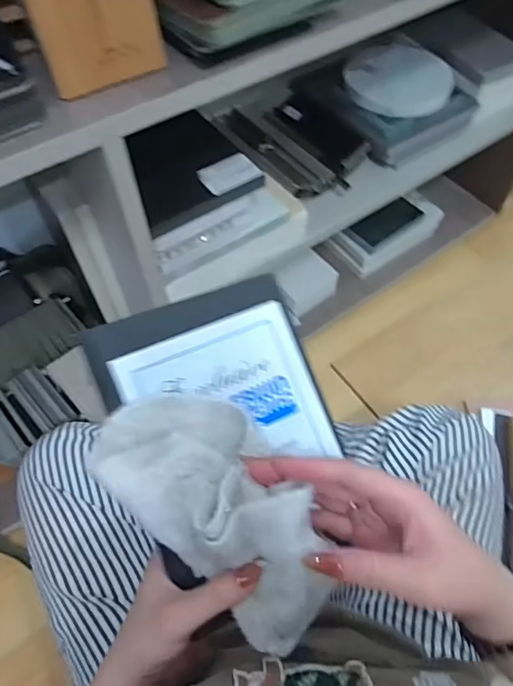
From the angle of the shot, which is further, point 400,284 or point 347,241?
point 400,284

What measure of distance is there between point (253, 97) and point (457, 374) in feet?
1.940

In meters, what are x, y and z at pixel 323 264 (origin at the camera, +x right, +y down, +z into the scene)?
(0.115, -0.135, 0.855)

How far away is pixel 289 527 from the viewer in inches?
10.89

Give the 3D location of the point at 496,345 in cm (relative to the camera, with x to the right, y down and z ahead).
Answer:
(44.7, 0.4, 92.6)

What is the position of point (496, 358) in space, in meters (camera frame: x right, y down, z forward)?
(0.440, 0.028, 0.910)

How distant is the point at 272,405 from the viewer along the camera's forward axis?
1.189 feet

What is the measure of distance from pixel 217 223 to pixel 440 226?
24.78 inches

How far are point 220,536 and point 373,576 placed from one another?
0.280 feet

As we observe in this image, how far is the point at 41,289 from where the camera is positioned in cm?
76.1

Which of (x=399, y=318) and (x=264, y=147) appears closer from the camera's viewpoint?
(x=264, y=147)

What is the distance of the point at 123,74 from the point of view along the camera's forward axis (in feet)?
1.286

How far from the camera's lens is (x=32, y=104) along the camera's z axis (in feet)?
1.244

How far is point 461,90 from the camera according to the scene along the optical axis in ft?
2.368

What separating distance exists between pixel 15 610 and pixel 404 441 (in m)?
0.565

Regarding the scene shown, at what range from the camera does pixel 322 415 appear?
37.2cm

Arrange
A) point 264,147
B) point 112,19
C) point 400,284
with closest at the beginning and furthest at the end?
point 112,19 → point 264,147 → point 400,284

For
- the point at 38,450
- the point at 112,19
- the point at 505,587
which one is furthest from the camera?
the point at 38,450

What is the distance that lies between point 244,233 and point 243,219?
1.5 cm

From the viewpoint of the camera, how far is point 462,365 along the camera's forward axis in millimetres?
916

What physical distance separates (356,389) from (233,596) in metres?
0.597

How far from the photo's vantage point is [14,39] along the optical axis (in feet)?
1.258

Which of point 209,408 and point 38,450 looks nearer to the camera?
point 209,408
